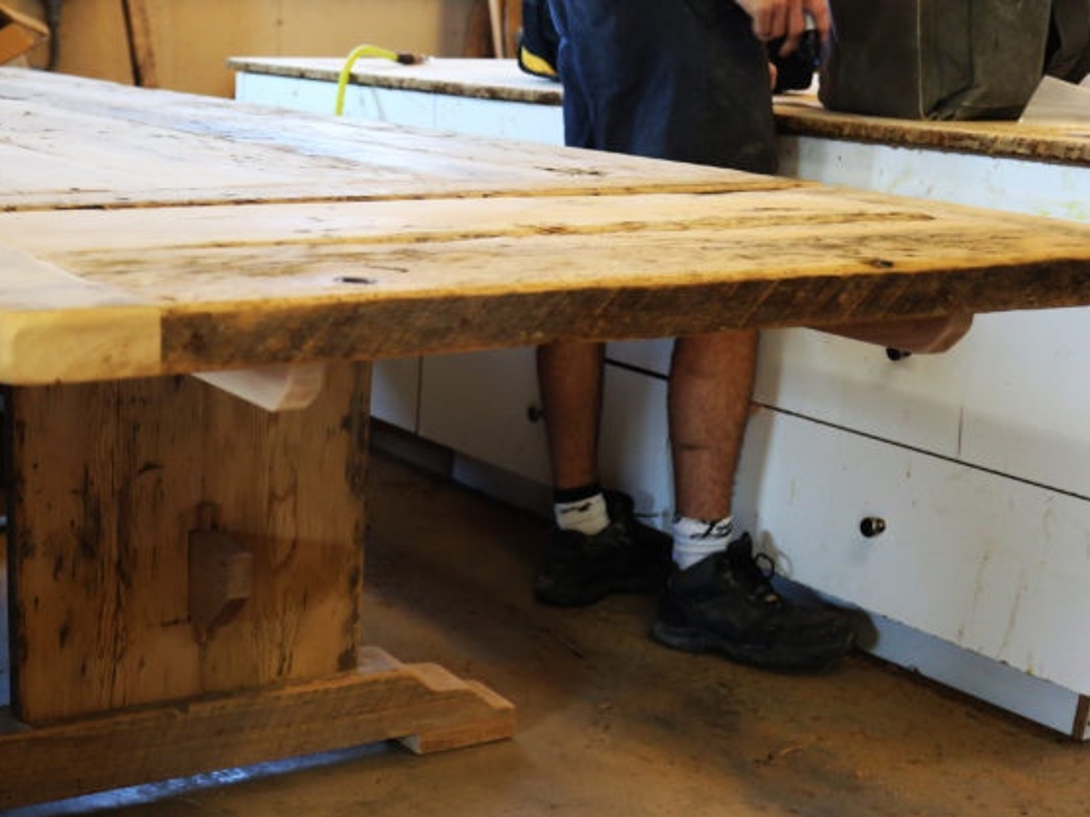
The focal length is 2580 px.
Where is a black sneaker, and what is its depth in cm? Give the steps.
Location: (747, 614)
Edge pixels: (663, 592), (851, 645)
Apparent size = sqrt((851 - 663)**2 + (645 - 592)**2) = 195 px
Real size ~ 28.1 cm
Depth = focal length * real size / apparent size = 2580 * 28.1 / 195 = 371.8 cm
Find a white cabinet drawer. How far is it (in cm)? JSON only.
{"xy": [930, 537], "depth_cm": 350.1}
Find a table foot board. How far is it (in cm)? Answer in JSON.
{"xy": [148, 751], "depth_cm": 316.8}
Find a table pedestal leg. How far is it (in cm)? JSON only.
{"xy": [171, 610], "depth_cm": 315.9}
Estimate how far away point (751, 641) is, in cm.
367.7
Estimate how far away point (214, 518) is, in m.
3.162
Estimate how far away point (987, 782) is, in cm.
332.6
